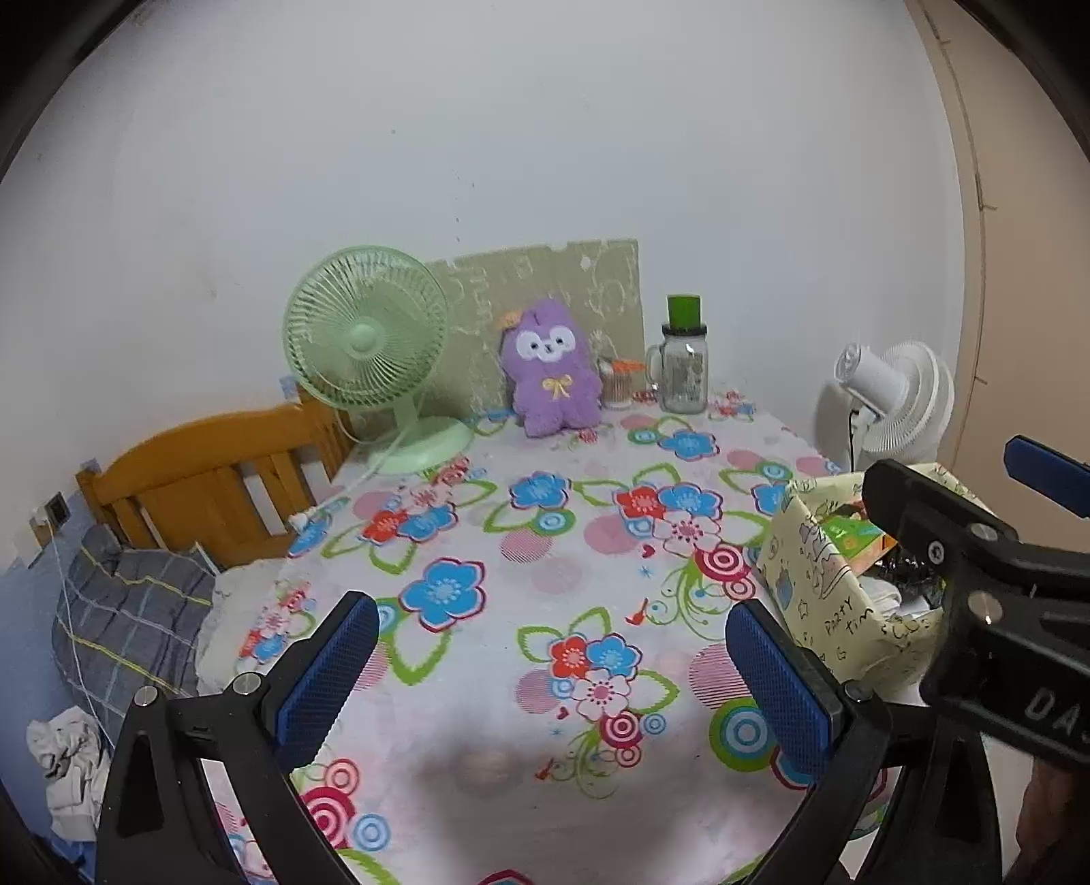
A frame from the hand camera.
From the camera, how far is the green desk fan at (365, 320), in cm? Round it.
44 centimetres
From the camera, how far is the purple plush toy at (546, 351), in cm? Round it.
62 centimetres
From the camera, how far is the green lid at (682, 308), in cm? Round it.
57 centimetres
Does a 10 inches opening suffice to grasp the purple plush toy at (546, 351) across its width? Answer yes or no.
yes
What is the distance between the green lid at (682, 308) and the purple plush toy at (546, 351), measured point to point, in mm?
218 millimetres
